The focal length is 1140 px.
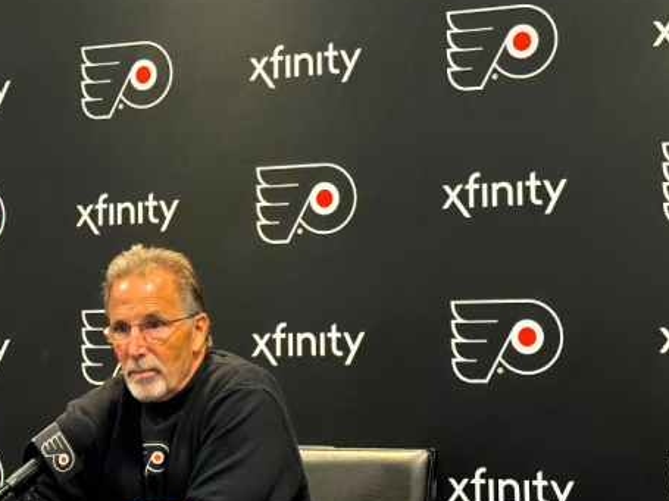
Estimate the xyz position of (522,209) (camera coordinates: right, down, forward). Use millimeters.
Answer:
(510, -111, 3075)

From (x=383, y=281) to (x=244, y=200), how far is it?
0.50 meters

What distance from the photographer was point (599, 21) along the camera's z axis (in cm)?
304

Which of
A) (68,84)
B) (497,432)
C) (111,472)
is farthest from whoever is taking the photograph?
(68,84)

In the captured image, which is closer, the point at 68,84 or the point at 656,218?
the point at 656,218

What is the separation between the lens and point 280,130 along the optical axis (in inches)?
133

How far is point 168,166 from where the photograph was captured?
3.51 m

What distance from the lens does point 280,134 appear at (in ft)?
11.1

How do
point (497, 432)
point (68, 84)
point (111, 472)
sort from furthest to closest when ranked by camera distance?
point (68, 84) → point (497, 432) → point (111, 472)

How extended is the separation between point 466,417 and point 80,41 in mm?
1733

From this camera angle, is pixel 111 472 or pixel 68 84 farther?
pixel 68 84

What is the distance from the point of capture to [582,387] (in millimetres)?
2970

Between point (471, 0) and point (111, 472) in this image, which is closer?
point (111, 472)

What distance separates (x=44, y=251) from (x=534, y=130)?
5.29 ft

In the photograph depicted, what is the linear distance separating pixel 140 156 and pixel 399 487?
1.37 metres

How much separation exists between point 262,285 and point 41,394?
33.0 inches

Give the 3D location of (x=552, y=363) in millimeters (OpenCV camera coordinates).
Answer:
(578, 301, 3008)

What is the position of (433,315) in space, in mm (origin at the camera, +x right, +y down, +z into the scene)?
(272, 179, 3135)

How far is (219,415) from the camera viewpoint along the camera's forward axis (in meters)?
2.44

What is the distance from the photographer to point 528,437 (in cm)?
302

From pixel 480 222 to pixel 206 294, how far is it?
865 mm

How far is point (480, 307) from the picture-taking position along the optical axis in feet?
10.1

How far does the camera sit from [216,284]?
3415 mm
